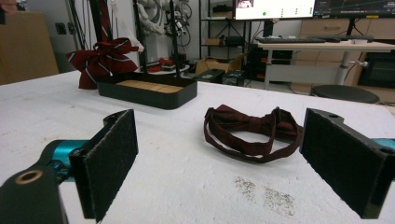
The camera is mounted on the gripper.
Seen from the camera, pixel (144, 106) lies at a depth of 0.362 m.
Seen from the camera, the white counter located at (177, 186) lies at a depth of 0.183 m.
Seen from the camera, pixel (271, 75) lies at a depth of 1.836 m.
Seen from the camera, pixel (341, 15) lies at a depth of 1.482 m.
Seen from the camera, pixel (247, 39) lies at a depth of 3.121 m.
